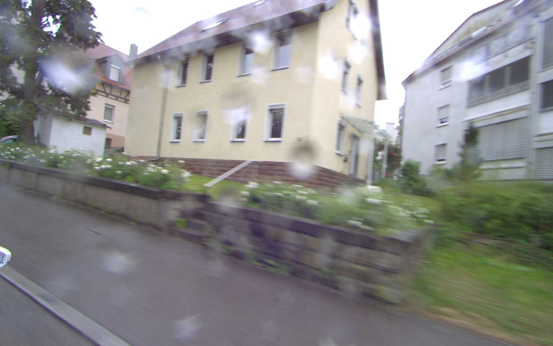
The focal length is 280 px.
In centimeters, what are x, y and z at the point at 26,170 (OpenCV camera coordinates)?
(-794, -30, 898)

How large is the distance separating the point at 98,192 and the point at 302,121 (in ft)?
23.2

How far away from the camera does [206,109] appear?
13931 millimetres

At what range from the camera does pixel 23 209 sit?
21.6ft

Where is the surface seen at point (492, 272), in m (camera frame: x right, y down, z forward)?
(4.35, 1.79, 5.77)

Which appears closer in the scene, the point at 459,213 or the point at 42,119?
the point at 459,213

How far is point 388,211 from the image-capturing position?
13.6ft

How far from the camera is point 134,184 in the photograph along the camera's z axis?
22.0 ft

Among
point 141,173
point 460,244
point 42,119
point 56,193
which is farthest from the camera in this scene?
point 42,119

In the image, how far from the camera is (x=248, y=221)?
4.79 m

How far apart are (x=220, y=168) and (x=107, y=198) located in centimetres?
640

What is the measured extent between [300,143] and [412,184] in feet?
24.6

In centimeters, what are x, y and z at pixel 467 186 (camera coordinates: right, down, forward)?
(560, 15, 837)

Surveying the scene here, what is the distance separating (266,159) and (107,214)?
628 centimetres

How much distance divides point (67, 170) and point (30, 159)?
1.93 meters

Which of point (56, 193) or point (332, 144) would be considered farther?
point (332, 144)

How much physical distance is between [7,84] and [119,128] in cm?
985

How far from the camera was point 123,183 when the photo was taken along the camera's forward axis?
6.97 metres

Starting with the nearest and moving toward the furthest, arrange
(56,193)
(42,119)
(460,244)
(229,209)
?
(229,209) < (460,244) < (56,193) < (42,119)

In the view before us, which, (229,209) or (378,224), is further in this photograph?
(229,209)

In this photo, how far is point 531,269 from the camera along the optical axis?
6.21 m

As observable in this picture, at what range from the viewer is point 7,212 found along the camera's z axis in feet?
19.8

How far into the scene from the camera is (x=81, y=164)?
7941mm
